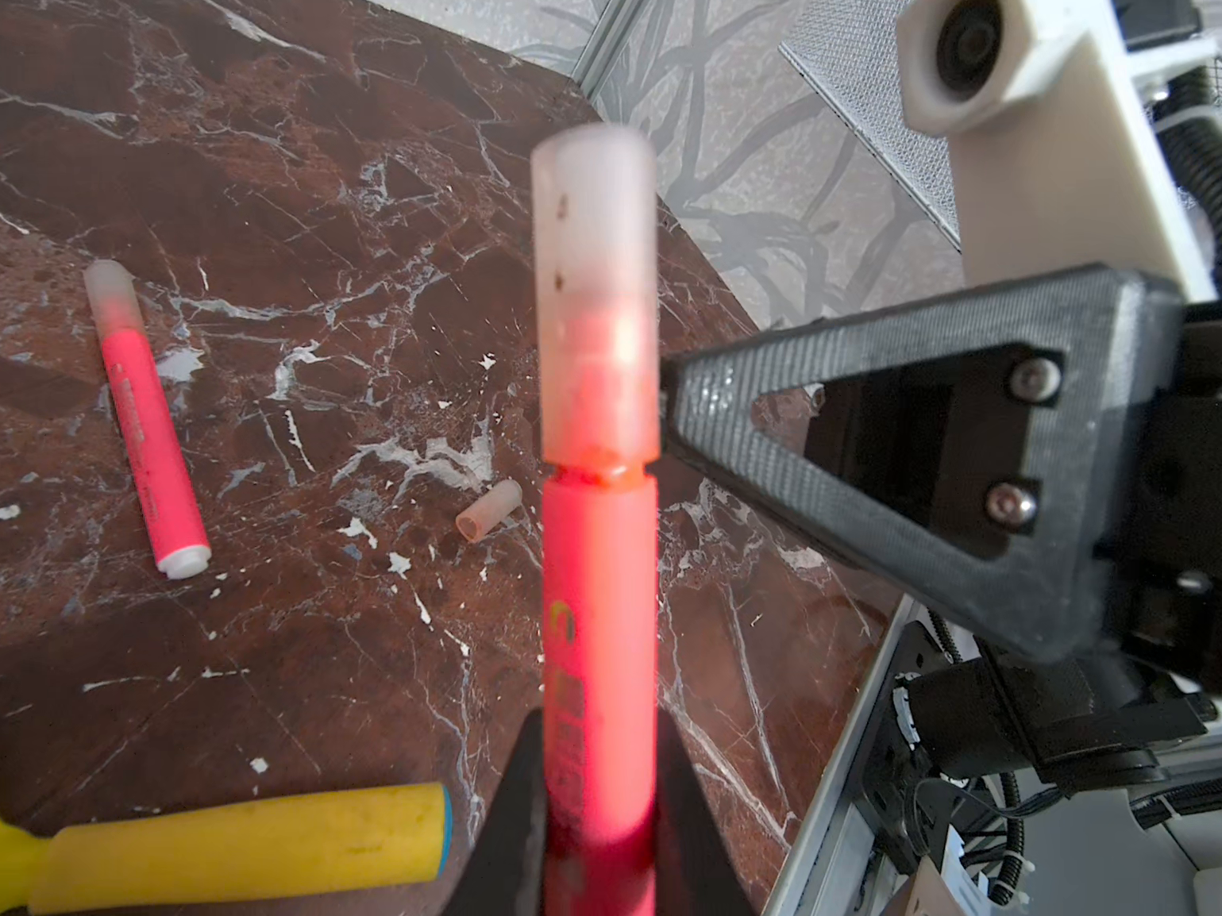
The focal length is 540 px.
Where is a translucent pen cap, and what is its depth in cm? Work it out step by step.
Position in the image: (595, 294)
Endpoints: (536, 298), (657, 295)
Apparent span = √((657 - 536)² + (298 - 295)²) = 121 px
Real span ≈ 1.4 cm
Distance = focal length × real span / apparent span = 540 × 1.4 / 121 = 6.2 cm
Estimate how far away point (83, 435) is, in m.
0.199
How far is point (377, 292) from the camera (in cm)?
32.0
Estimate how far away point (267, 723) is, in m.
0.186
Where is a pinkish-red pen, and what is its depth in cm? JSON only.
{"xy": [599, 615], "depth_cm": 6.2}
